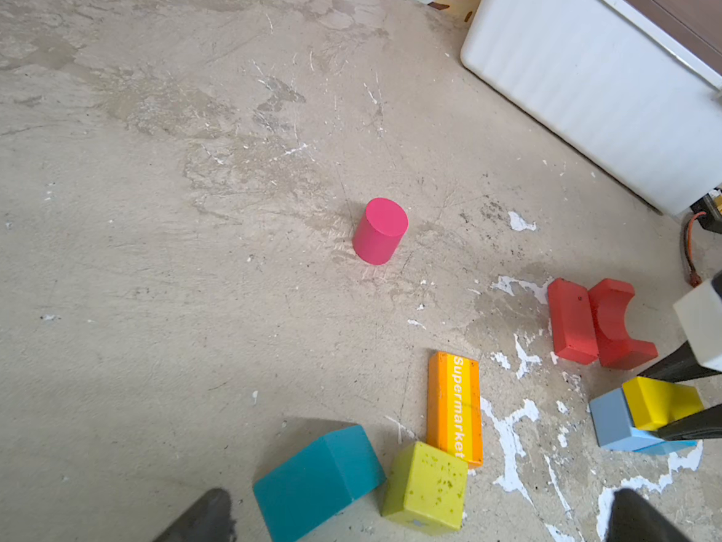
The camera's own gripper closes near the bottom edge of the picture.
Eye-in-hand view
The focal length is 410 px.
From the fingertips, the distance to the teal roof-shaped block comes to 103 mm.
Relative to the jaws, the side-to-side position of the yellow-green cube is 3 mm to the right.
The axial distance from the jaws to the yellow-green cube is 70 mm.
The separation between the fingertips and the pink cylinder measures 184 mm.
